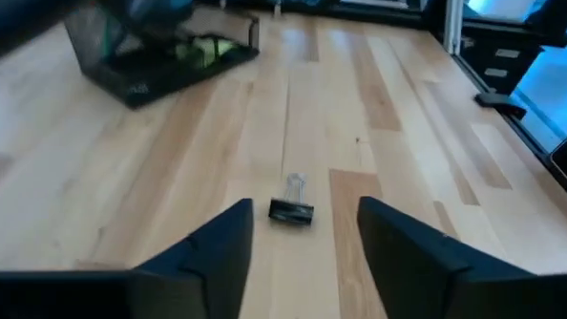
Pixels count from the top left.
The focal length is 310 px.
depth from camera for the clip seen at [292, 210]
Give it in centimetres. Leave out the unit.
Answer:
23.8
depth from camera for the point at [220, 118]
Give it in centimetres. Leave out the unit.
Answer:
33.1
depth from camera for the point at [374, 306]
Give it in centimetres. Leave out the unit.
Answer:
19.8
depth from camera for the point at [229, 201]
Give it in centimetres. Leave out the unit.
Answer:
24.9
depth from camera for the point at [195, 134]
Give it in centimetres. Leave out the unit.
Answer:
30.6
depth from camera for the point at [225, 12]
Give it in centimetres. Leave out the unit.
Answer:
58.7
